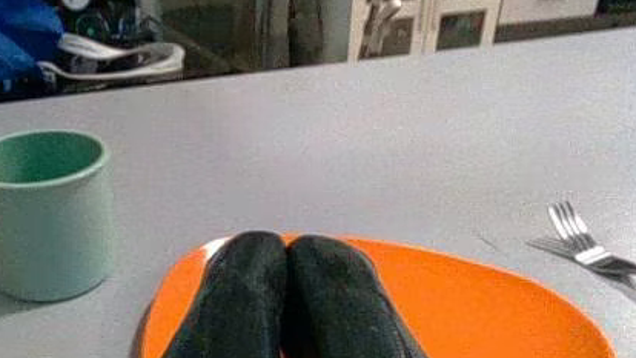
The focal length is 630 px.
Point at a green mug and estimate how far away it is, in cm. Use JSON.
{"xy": [42, 211], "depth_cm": 34.9}
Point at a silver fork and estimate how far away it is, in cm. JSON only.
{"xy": [622, 272], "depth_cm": 39.8}
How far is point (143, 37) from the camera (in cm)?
87.5
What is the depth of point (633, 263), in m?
0.407
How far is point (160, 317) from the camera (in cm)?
34.9
